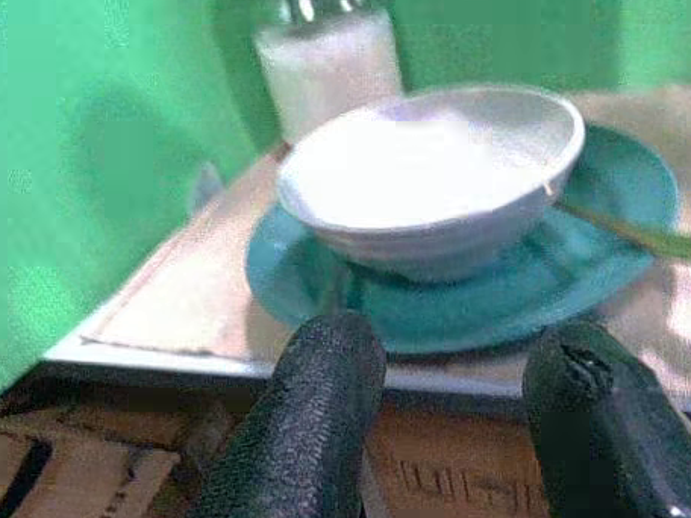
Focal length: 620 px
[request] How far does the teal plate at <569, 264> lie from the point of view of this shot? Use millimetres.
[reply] 294 mm.
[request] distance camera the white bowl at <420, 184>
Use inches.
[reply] 14.2 in.
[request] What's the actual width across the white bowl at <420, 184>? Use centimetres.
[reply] 13.2 cm.
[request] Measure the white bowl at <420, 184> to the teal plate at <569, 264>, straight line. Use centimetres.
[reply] 10.8 cm.
